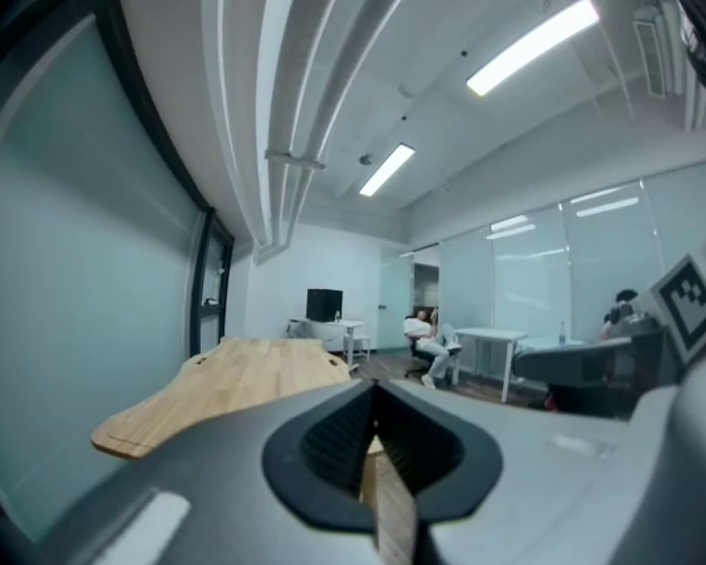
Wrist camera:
Q1. Report the depth value at the spot at (x=254, y=247). In m, please. Digits only.
A1. 2.68

Q2. At what distance from the camera does the spot at (x=290, y=299) appear in m? Digits only.
A2. 3.71

Q3. Figure out whether the spot at (x=483, y=234) or the spot at (x=250, y=193) is nearer the camera.
A3. spot at (x=250, y=193)

Q4. Tell me the distance between the spot at (x=250, y=193) and the spot at (x=483, y=234). In m, please. Digits only.
A4. 3.52

Q5. What's the length of the vector from the spot at (x=273, y=173) to the spot at (x=290, y=299) in m? Digits only.
A5. 2.61

Q6. Range to the spot at (x=273, y=173) in m? Digits only.
A6. 1.44

Q7. how far behind the spot at (x=371, y=107), depth-wise, is the spot at (x=312, y=251) in m? Digits only.
A7. 1.90

